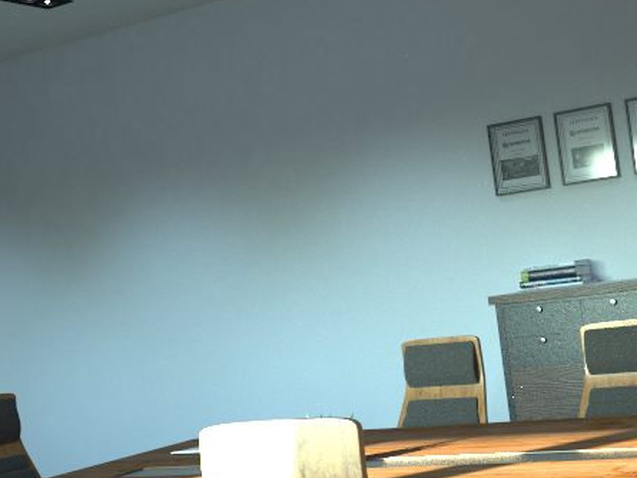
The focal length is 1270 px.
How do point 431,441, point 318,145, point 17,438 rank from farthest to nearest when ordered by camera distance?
point 318,145 → point 17,438 → point 431,441

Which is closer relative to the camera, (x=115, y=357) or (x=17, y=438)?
(x=17, y=438)

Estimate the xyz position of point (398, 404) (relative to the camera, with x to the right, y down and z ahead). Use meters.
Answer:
(0.57, 1.17, 9.03)

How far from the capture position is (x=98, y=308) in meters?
10.4

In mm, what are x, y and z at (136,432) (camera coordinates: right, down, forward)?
(-1475, 1572, 10260)

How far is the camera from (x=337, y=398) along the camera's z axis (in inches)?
366

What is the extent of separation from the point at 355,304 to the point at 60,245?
2865mm

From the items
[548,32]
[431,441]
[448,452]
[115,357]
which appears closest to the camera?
[448,452]

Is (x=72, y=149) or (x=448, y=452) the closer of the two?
(x=448, y=452)

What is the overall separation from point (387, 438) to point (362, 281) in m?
4.35

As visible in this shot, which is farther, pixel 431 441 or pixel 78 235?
pixel 78 235

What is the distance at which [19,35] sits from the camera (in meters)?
10.1

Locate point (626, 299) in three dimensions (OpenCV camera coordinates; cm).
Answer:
(179, 35, 742)

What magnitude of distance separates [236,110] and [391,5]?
4.92 feet

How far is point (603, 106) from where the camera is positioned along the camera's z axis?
26.9 feet

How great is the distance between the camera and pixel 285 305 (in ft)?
31.2

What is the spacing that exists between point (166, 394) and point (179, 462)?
5.31m

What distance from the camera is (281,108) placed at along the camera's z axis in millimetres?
9476

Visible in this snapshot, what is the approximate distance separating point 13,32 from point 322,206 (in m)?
2.87

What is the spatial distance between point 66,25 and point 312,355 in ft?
10.6

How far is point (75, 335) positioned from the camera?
10580 mm

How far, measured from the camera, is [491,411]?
341 inches

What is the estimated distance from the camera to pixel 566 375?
25.0 ft
